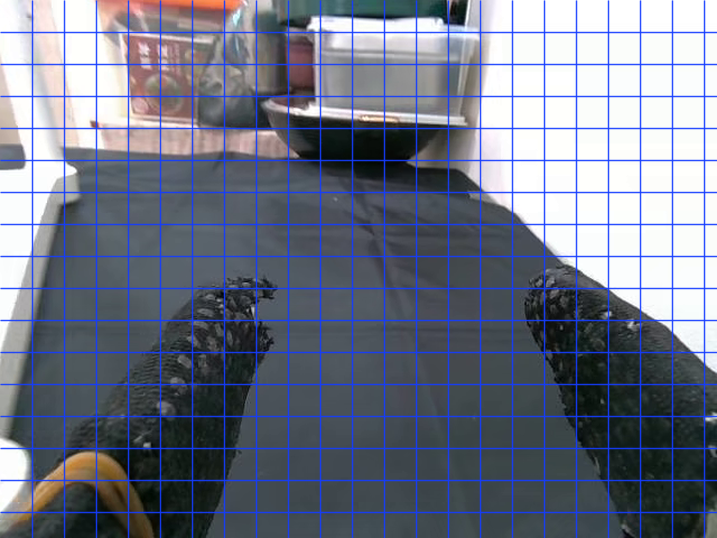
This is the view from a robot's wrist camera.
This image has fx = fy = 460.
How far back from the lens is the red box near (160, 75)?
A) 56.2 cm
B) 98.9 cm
B)
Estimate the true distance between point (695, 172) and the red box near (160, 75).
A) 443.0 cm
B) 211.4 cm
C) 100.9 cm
C)
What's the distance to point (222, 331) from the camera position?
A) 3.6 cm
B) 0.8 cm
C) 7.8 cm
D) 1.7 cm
C)
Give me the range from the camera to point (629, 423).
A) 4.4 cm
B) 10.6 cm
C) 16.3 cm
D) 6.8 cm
D)
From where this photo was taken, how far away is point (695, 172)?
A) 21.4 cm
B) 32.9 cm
B)
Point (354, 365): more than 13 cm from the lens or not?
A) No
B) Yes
B)
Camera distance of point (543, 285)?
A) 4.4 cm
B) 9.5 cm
B)
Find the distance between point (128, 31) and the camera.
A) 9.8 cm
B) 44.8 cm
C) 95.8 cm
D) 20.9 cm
C)
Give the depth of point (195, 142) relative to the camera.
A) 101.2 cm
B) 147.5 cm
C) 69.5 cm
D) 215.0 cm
A)
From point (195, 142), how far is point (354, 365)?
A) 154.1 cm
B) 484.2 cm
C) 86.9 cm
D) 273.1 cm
C)
